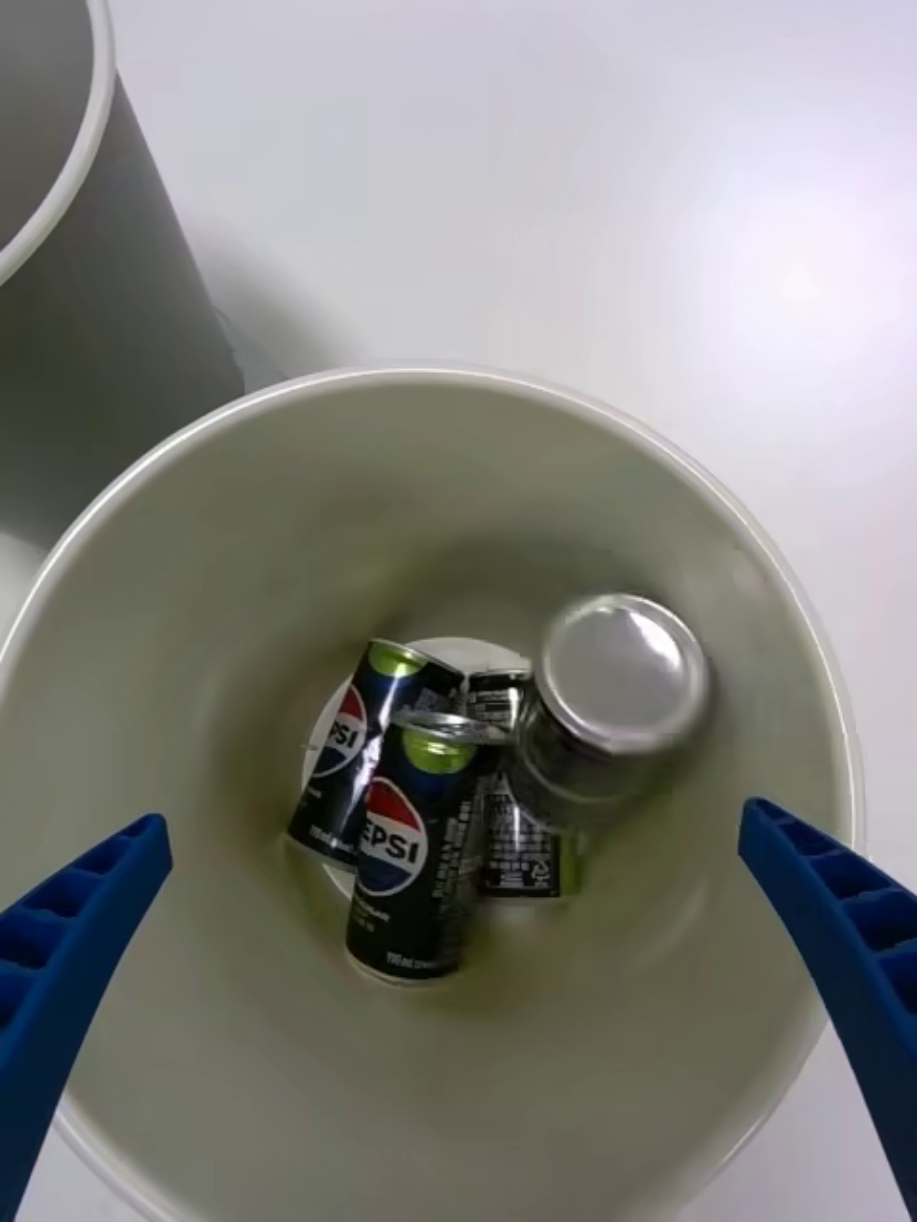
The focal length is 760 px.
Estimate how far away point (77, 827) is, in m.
0.206
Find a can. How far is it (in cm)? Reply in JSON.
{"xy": [329, 812], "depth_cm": 34.2}
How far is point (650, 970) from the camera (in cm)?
22.3
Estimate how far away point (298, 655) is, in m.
0.341
